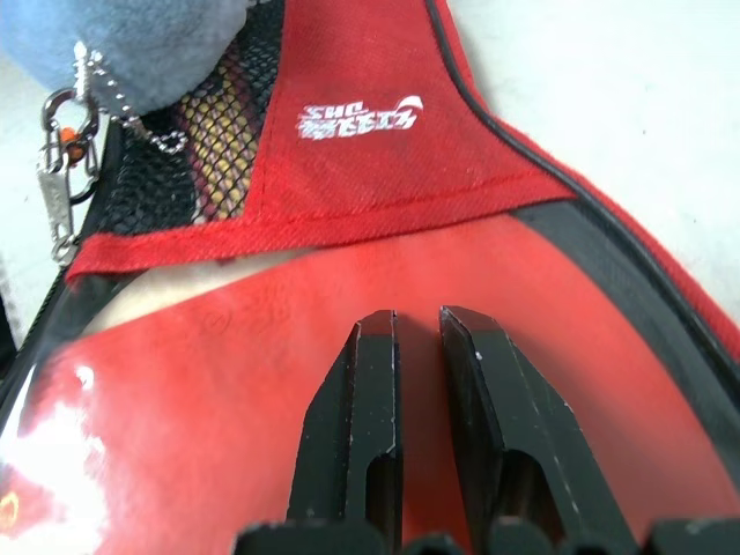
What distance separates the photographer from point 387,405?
0.069 metres

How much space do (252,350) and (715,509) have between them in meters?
0.100

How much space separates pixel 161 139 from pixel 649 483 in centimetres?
14.8

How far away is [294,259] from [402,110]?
56mm

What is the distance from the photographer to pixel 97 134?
0.137 metres

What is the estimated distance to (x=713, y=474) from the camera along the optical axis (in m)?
0.091

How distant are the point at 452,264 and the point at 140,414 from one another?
0.080 meters

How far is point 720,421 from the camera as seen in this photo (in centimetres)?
9.6

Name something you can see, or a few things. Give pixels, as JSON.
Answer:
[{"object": "small chain", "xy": [170, 143]}]

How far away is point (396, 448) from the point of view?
0.206 feet

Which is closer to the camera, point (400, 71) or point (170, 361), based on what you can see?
point (170, 361)

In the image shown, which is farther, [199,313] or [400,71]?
[400,71]

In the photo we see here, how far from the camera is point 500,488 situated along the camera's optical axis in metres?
0.065

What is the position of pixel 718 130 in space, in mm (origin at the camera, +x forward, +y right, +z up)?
(139, 108, 45)

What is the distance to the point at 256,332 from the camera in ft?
0.347

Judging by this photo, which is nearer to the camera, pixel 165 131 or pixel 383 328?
pixel 383 328

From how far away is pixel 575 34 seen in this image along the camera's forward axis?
16.4cm

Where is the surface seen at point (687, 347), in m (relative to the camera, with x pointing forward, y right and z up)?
(0.103, 0.073, -0.017)
